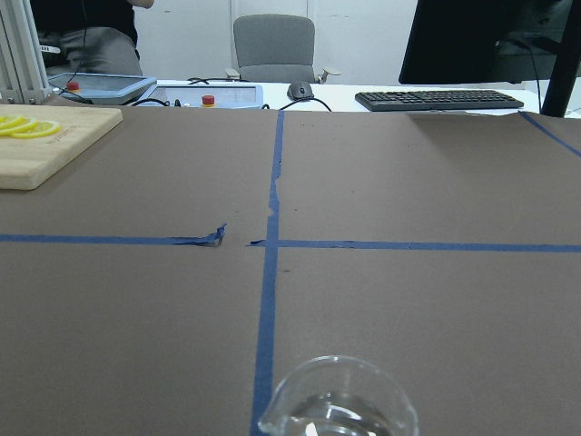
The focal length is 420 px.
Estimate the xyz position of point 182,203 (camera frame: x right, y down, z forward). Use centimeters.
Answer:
(-10.5, -1.2, 40.4)

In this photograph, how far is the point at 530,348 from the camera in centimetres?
25.7

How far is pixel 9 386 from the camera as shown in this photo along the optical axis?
221 millimetres

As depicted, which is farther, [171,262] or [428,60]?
[428,60]

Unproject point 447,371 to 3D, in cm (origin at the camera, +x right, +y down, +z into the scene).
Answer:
(8.9, 8.9, 24.0)

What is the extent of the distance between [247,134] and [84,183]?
22.7 centimetres

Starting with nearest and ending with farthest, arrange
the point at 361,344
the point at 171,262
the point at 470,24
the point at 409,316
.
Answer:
the point at 361,344 → the point at 409,316 → the point at 171,262 → the point at 470,24

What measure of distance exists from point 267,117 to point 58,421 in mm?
523

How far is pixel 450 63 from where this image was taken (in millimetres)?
740

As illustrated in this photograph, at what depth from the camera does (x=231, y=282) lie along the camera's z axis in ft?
0.995

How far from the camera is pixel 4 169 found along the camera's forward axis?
0.414 meters

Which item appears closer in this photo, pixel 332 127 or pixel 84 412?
pixel 84 412

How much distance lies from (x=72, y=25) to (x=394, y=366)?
5.517 feet

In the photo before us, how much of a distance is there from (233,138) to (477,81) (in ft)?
1.630

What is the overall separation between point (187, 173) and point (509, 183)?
359 millimetres

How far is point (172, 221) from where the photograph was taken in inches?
14.75

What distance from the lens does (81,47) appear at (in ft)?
4.797

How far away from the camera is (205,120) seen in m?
0.636

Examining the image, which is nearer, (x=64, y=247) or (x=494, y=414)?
(x=494, y=414)

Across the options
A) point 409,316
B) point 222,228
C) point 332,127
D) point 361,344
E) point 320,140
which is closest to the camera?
point 361,344

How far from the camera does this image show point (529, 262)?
33.7 centimetres

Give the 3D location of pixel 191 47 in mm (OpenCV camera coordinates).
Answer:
(-583, -979, 2432)

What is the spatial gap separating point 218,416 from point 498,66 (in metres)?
0.803
